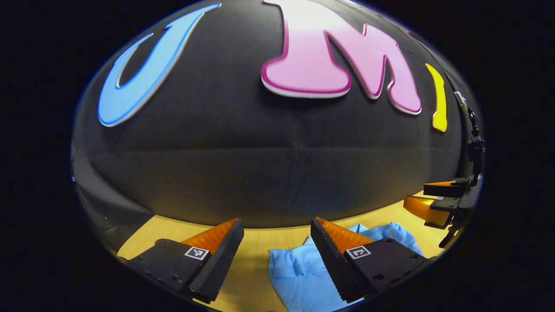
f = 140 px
how far past point (207, 183) is the pale wooden counter seen at (256, 242), depth-wise
Roughly is fine. Approximately 7 centimetres.
Is point (280, 247) nearer to the camera than point (228, 160), or the other way round? Going with point (228, 160).
In this picture, how far from the camera is point (328, 139)? Roughly is fine. It's about 18 centimetres away.
From this vantage point, how far off is point (330, 95)? Roughly is fine. Point (330, 95) sits about 15 centimetres away.
